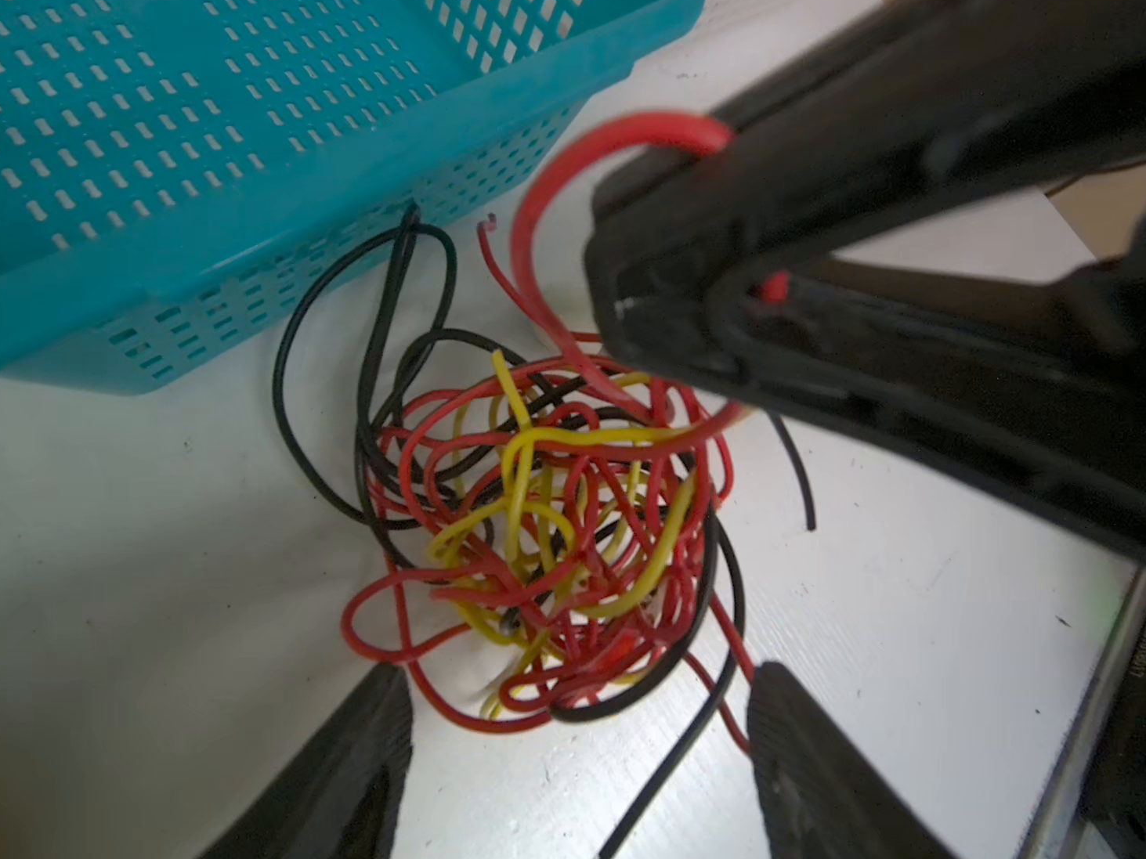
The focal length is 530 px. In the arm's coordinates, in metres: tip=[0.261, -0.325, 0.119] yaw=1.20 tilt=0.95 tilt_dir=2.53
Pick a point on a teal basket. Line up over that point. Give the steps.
Teal basket: at (240, 251)
Where the gripper would land: (480, 678)
Offset right in the picture ≈ -0.072 m
Offset up in the picture ≈ 0.074 m
Picture right, in the arm's axes = (cos(yaw), sin(yaw)) = (cos(1.20), sin(1.20)) = (0.362, 0.932)
Picture up, in the arm's axes = (-sin(yaw), cos(yaw)) = (-0.932, 0.362)
Move = offset right * picture right + offset up * picture up = -0.072 * (0.362, 0.932) + 0.074 * (-0.932, 0.362) = (-0.095, -0.040) m
Target = tip + move = (0.261, -0.325) + (-0.095, -0.040) = (0.166, -0.365) m
Length of the move = sqrt((-0.095)^2 + (-0.040)^2) = 0.103 m
Lined up already (within 0.02 m)? 0.103 >= 0.02, so no
